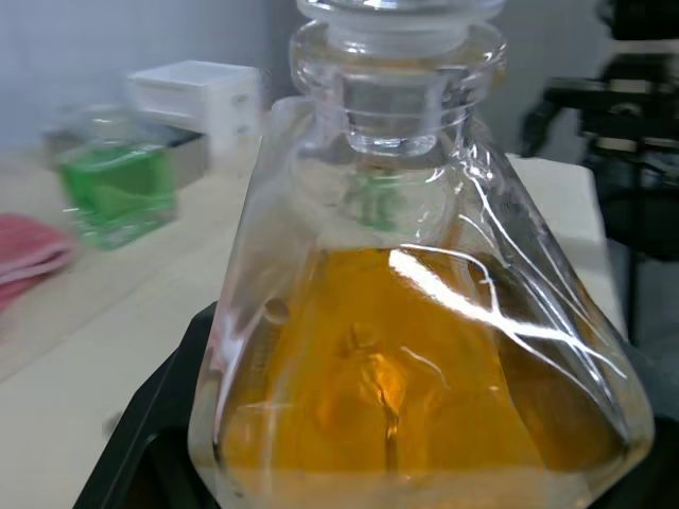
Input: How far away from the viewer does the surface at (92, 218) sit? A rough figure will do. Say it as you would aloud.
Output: forty centimetres
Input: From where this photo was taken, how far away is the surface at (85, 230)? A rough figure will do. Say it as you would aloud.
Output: forty-one centimetres
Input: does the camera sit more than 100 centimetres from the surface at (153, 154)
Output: nope
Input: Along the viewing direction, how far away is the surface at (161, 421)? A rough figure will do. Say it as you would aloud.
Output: six centimetres
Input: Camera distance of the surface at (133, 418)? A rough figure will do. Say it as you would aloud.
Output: six centimetres
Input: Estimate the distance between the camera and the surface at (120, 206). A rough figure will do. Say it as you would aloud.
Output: forty centimetres
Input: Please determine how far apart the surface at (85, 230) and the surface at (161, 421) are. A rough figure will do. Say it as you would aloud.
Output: forty-two centimetres
